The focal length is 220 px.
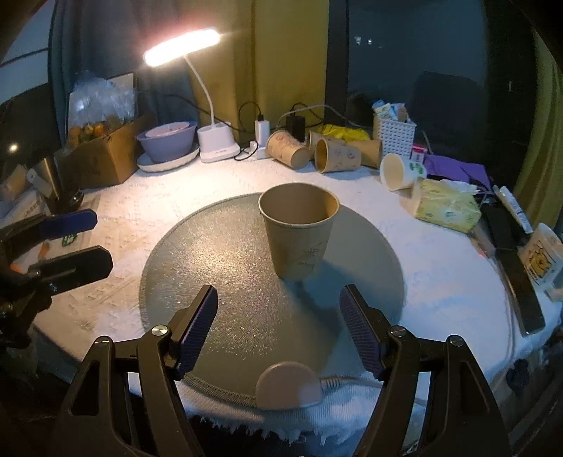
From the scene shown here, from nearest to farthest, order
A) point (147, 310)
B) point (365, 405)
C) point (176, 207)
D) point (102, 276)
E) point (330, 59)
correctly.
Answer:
point (102, 276)
point (365, 405)
point (147, 310)
point (176, 207)
point (330, 59)

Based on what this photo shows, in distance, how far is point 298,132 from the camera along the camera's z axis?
0.494m

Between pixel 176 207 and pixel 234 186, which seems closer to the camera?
pixel 176 207

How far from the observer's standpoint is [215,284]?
0.220 meters

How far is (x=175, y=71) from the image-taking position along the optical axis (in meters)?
0.402

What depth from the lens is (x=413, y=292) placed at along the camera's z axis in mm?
202

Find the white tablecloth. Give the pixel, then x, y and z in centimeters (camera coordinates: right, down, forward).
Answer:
[439, 274], at (20.4, 5.6, 21.5)

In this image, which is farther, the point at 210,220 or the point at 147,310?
the point at 210,220

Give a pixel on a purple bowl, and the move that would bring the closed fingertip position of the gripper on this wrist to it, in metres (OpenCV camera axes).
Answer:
(166, 141), offset (-0.258, -0.242, 0.289)

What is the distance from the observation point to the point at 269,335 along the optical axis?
176 mm

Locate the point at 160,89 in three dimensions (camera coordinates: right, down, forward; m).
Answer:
(-0.337, -0.401, 0.451)

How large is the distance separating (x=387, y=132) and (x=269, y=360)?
50.8cm

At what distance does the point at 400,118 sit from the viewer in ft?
1.369

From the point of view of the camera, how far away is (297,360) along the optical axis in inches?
6.16

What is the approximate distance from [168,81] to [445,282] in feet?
2.374

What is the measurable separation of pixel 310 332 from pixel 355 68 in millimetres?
653

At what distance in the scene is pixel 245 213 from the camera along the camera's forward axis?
318mm

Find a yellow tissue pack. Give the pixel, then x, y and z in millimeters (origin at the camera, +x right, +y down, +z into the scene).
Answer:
[446,206], at (261, -37, 262)

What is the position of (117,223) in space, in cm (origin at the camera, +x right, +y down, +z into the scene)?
(-28.3, -1.4, 30.5)

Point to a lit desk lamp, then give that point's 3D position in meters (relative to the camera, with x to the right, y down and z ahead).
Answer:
[211,137], at (-0.169, -0.235, 0.492)

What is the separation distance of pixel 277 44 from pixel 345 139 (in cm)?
29.0

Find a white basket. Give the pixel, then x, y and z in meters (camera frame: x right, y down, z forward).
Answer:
(394, 135), at (0.276, -0.226, 0.427)

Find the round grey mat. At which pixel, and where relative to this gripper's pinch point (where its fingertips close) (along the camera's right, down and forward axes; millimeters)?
(225, 281), offset (-58, 18, 94)
